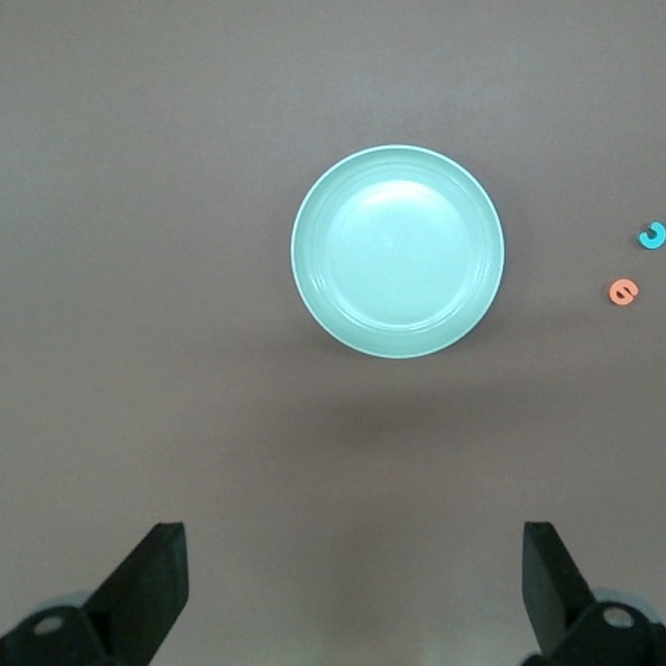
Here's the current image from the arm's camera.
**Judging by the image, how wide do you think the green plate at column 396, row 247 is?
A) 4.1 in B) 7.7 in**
B

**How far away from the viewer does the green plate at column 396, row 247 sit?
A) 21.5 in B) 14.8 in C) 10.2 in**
A

